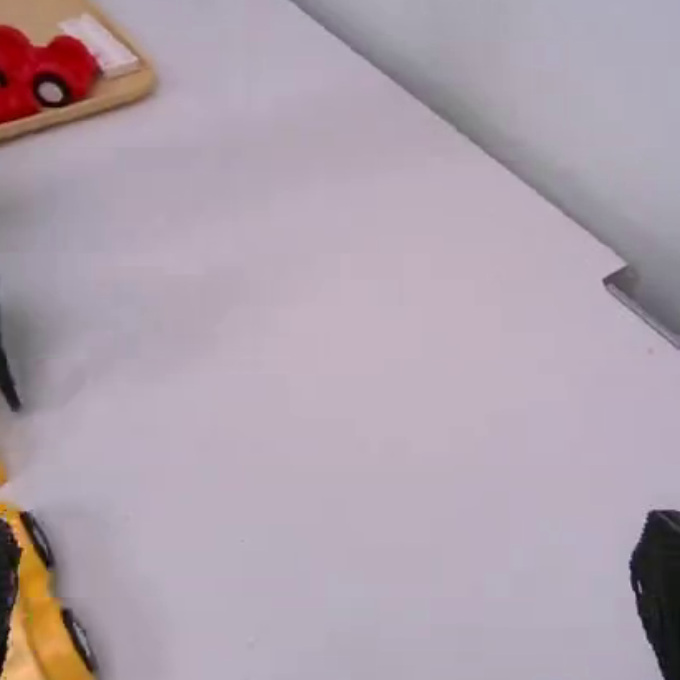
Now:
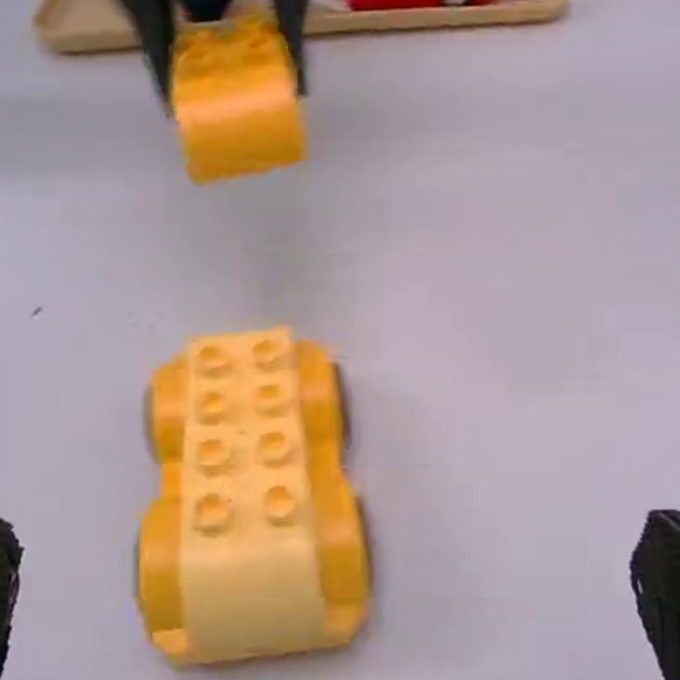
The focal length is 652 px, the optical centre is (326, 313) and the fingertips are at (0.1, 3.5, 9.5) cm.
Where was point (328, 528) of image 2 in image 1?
[43, 646]
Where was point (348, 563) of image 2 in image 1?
[66, 663]
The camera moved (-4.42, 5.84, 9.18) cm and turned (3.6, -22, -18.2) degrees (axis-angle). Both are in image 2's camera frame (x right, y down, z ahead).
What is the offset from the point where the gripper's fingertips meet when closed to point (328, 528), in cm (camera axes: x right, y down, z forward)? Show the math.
In image 1: (43, 646)
Lens distortion: small
Without the rotation = (43, 646) rotated by (-3.6, 22, 18.2) degrees = (216, 599)
Disparity in x = 216 - 328 = -112 px
Pixels from centre = 216 - 326 = -110 px
Depth = (focal length * move right - pixels from centre * move ahead) / disparity = (652 * (-4.42) - (-110) * 9.18) / (-112) = (-2881.84 - (-1009.8)) / (-112) = -1872.04 / (-112) = 16.7 cm
Right of the camera = (x - centre x) * depth / focal length = (328 - 326) * 16.7 / 652 = 0.1 cm
Down from the camera = (y - centre y) * depth / focal length = (528 - 313) * 16.7 / 652 = 5.5 cm
From the fingertips = (right, down, depth) - fingertips = (0.1, 5.5, 16.7) - (0.1, 3.5, 9.5) = (0.0, 2.0, 7.2) cm
If I closed now, would that point be between the fingertips? no
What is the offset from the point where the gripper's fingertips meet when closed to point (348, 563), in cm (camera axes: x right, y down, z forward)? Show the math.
In image 1: (66, 663)
Lens distortion: small
Without the rotation = (66, 663) rotated by (-3.6, 22, 18.2) degrees = (228, 623)
Disparity in x = 228 - 348 = -120 px
Pixels from centre = 228 - 326 = -98 px
Depth = (focal length * move right - pixels from centre * move ahead) / disparity = (652 * (-4.42) - (-98) * 9.18) / (-120) = (-2881.84 - (-899.64)) / (-120) = -1982.2 / (-120) = 16.5 cm
Right of the camera = (x - centre x) * depth / focal length = (348 - 326) * 16.5 / 652 = 0.6 cm
Down from the camera = (y - centre y) * depth / focal length = (563 - 313) * 16.5 / 652 = 6.3 cm
From the fingertips = (right, down, depth) - fingertips = (0.6, 6.3, 16.5) - (0.1, 3.5, 9.5) = (0.5, 2.8, 7.0) cm
If I closed now, would that point be between the fingertips? no
